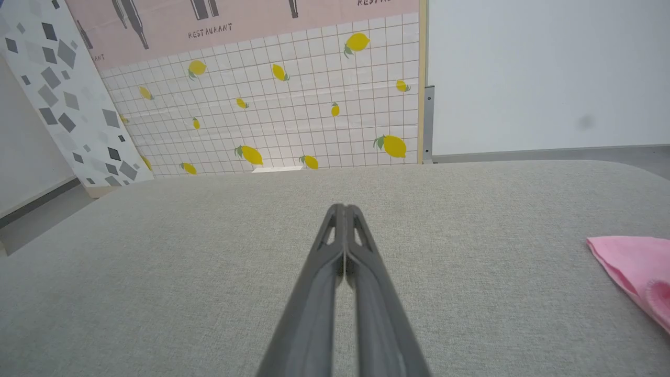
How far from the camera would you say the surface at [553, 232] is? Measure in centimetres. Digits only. 26.9
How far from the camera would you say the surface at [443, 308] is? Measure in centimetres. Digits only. 21.3
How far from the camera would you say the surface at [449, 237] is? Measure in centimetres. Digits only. 28.0
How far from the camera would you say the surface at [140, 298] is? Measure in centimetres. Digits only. 26.9
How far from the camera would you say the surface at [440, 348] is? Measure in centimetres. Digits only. 19.0
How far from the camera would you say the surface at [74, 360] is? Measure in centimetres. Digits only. 22.4
